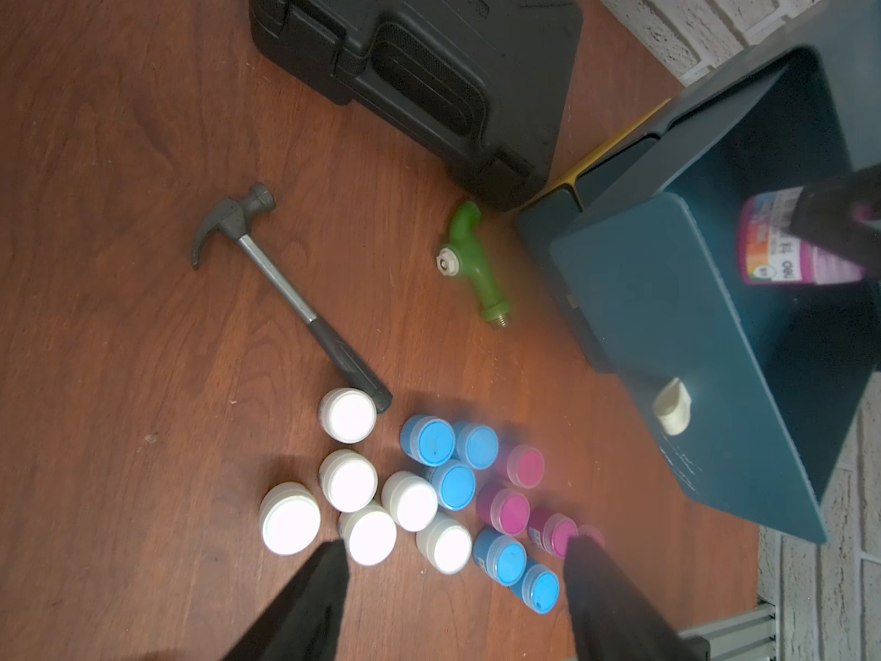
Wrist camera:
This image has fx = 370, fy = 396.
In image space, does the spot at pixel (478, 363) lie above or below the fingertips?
Above
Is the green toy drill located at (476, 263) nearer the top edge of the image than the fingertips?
Yes
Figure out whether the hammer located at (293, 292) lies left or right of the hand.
Left
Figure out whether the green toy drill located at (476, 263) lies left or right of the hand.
Right
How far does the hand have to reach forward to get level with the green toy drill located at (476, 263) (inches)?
9.8 inches
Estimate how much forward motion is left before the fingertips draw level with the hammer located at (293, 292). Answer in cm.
18.0 centimeters
